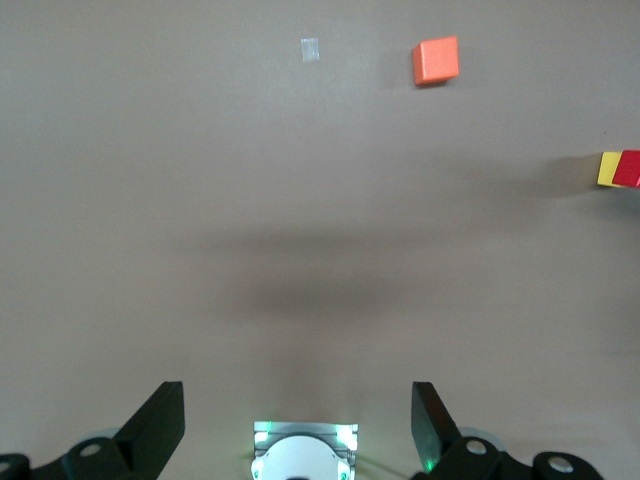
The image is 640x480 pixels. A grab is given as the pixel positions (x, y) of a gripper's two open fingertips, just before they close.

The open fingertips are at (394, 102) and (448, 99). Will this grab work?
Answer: No

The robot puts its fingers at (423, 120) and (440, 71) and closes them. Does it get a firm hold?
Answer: No

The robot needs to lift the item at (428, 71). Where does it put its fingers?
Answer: [[405, 65], [461, 61]]

